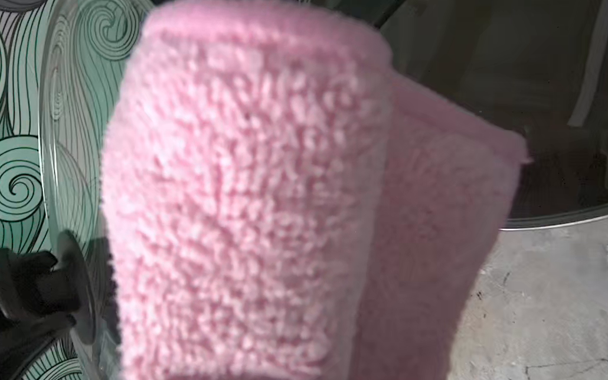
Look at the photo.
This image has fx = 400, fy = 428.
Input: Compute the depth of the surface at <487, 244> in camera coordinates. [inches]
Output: Maybe 3.6 inches.
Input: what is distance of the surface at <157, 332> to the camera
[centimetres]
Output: 5.8 centimetres from the camera.
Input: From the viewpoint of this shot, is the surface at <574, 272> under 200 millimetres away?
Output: no
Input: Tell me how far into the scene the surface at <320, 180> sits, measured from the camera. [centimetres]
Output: Estimated at 5.7 centimetres.
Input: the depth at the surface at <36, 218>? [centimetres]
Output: It's 61.8 centimetres away.
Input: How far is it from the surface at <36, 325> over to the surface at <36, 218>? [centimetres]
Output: It's about 54.7 centimetres.
